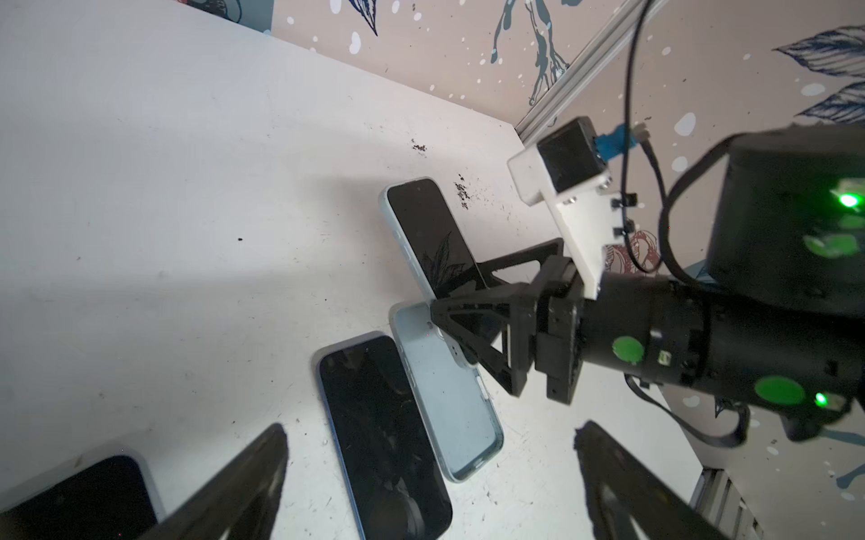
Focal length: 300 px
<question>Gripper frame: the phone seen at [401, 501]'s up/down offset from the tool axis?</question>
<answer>Down by 159 millimetres.</answer>
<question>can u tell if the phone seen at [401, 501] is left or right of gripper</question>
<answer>Left.</answer>
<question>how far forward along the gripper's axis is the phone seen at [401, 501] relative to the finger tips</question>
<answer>64 millimetres.</answer>
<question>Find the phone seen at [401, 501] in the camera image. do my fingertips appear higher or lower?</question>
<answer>Higher.</answer>
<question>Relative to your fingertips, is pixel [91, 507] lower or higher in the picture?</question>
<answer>Lower.</answer>
